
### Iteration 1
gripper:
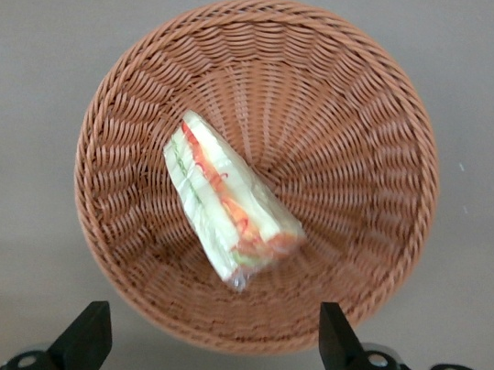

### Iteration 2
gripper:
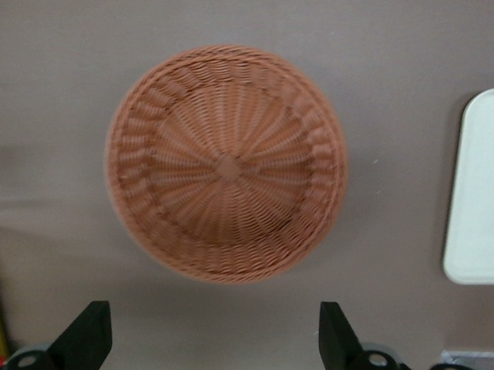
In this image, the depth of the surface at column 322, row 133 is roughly 16.8 inches.
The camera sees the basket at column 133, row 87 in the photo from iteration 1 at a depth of 11.1 inches.
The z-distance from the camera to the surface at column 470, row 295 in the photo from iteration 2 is 20.3 inches.
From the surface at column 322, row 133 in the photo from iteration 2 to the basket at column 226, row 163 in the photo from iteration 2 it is 5.1 inches.
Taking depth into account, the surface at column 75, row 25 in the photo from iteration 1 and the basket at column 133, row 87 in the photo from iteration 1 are 3.7 inches apart.
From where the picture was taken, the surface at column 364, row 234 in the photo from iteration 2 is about 19.7 inches away.
